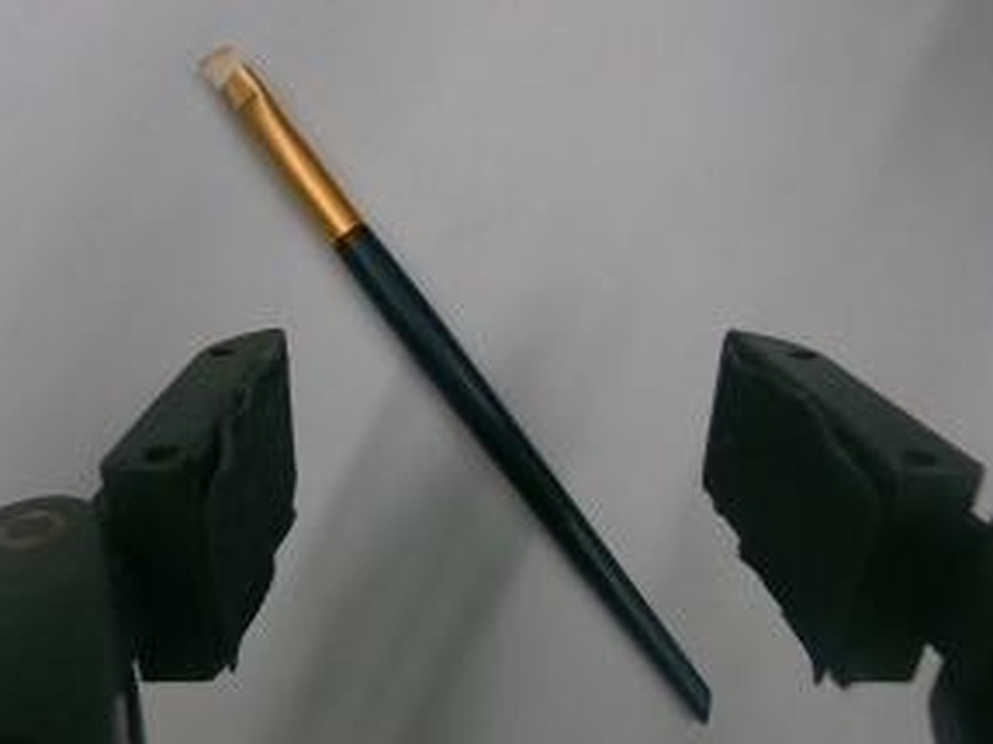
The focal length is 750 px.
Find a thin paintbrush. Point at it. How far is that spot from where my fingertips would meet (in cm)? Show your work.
Where the fingertips would meet: pixel (516, 428), depth ≈ 11.2 cm
Thin paintbrush: pixel (427, 337), depth ≈ 13.7 cm
Forward = object depth − fingertip depth = 13.7 − 11.2 = 2.5 cm
Right of the fingertips ≈ -1.4 cm
Down from the fingertips ≈ -1.6 cm
Total distance = √(forward² + right² + down²) = √(2.5² + (-1.4)² + (-1.6)²) = 3.3 cm
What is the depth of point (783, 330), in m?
0.153
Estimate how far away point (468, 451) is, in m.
0.141
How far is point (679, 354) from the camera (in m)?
0.149
